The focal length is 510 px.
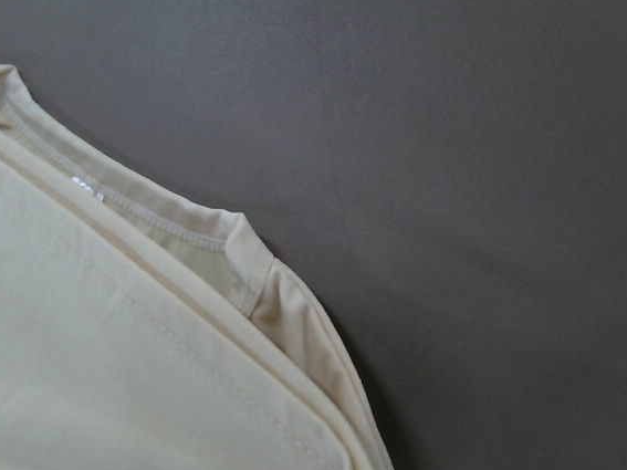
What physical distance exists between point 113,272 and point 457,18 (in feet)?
0.54

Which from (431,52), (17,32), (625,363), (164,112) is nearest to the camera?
(625,363)

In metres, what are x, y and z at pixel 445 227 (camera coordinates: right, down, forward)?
(0.048, -0.003, 0.185)

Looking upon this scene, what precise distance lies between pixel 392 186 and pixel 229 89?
0.08 m

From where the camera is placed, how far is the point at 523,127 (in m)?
0.18

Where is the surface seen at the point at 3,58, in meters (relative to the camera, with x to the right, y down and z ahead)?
(-0.151, -0.086, 0.248)

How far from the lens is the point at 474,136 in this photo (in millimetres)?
187

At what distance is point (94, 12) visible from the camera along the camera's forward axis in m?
0.24

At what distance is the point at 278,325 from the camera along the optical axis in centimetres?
18.7

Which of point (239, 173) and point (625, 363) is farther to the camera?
point (239, 173)

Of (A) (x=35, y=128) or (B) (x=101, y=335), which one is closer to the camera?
(B) (x=101, y=335)

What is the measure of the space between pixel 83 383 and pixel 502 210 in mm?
174

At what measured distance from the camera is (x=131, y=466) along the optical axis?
18.9 cm

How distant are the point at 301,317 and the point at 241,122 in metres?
0.08

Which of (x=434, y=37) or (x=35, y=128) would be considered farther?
(x=35, y=128)

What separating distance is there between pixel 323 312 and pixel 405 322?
3.0 cm

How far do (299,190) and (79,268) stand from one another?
95 millimetres

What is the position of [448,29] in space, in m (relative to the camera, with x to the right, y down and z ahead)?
(0.051, -0.077, 0.194)

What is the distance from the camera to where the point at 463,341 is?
7.05 inches

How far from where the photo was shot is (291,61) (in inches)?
8.21

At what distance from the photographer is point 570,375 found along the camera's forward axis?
16.9 centimetres

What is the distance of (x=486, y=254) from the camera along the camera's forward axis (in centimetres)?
18.1

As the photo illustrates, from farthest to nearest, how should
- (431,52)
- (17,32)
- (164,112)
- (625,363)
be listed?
1. (17,32)
2. (164,112)
3. (431,52)
4. (625,363)
